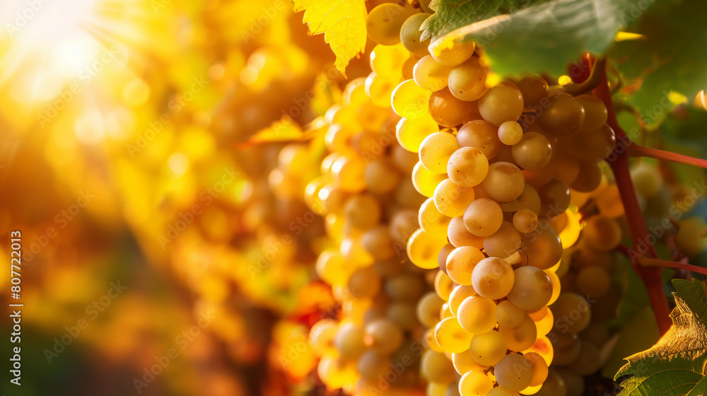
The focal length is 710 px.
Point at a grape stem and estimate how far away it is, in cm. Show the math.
Location: (632, 206)
Endpoints: (587, 56), (664, 332)
Apparent size = √((664 − 587)² + (332 − 56)²) = 287 px
Actual size ≈ 11.0 cm
Depth = focal length × actual size / apparent size = 710 × 11.0 / 287 = 27.2 cm
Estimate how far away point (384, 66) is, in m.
0.275
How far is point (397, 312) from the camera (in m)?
0.323
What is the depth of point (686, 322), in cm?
24.6
